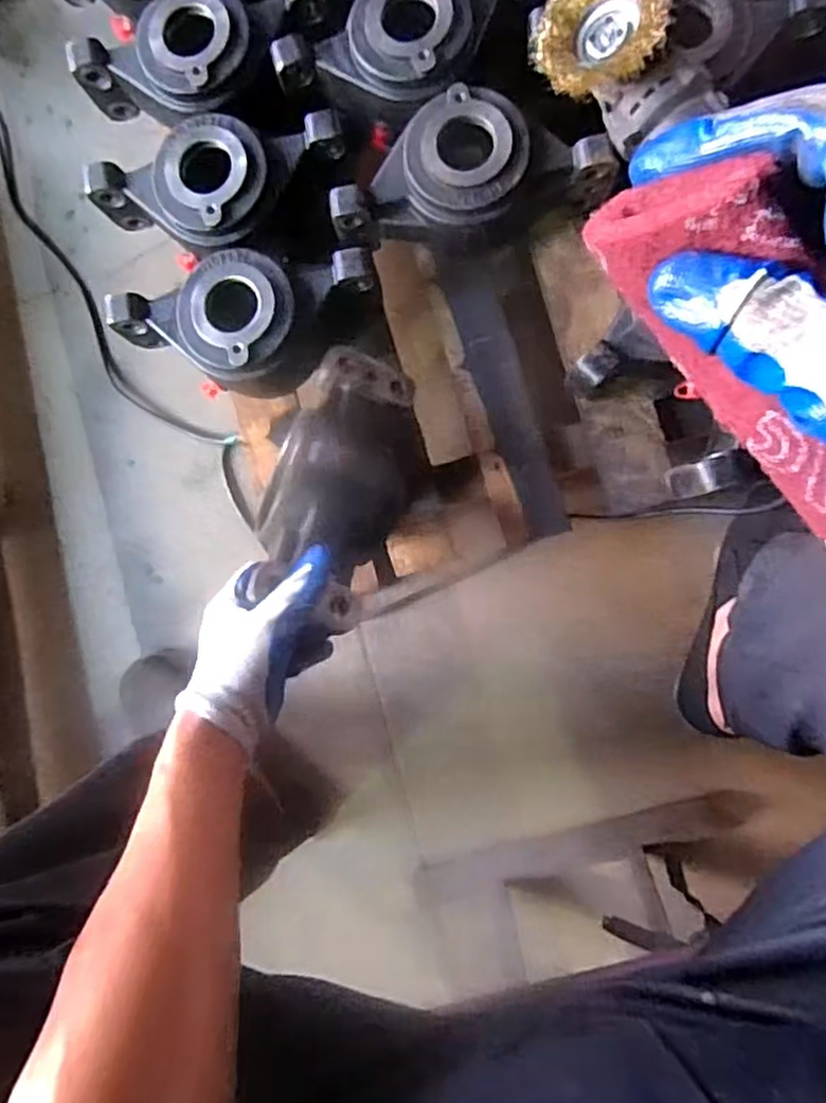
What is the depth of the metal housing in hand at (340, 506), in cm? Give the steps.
Edges: (373, 356), (257, 595)
Physical size ≈ 21.2 cm
Apparent size = √((373 - 257)² + (595 - 356)²) = 266 px
Focal length ≈ 710 px
Depth = focal length × physical size / apparent size = 710 × 21.2 / 266 = 56.6 cm
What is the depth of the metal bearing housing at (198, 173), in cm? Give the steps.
Edges: (116, 226), (340, 119)
Physical size ≈ 21.7 cm
Apparent size = √((340 - 116)² + (226 - 119)²) = 248 px
Depth = focal length × physical size / apparent size = 710 × 21.7 / 248 = 62.1 cm
